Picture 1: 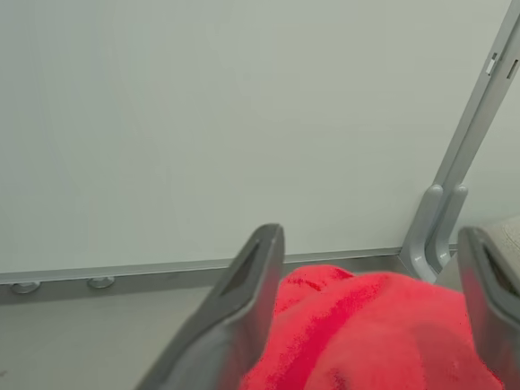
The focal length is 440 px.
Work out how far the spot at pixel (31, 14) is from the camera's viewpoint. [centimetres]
47.8

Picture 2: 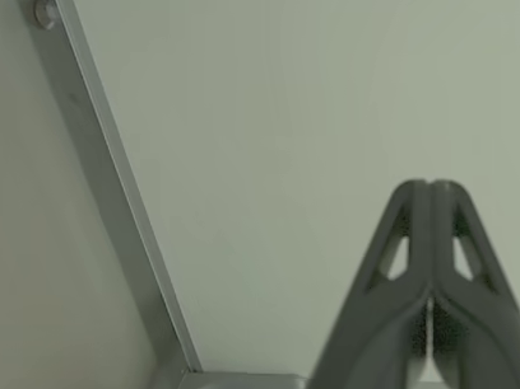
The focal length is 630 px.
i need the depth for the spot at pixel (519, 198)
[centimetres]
64.9

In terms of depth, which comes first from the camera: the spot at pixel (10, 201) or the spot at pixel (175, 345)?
spot at pixel (10, 201)

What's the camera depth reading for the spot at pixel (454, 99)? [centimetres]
60.6

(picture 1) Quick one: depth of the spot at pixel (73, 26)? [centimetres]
49.3

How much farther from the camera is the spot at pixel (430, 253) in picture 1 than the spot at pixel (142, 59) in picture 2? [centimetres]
15.2

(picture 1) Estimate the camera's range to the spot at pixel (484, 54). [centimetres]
64.9

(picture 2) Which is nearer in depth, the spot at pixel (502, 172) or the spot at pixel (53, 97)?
spot at pixel (502, 172)

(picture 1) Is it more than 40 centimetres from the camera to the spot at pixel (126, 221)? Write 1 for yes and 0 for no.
1

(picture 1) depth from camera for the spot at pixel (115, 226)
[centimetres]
64.1

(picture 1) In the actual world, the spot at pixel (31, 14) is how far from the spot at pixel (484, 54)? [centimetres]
59.1

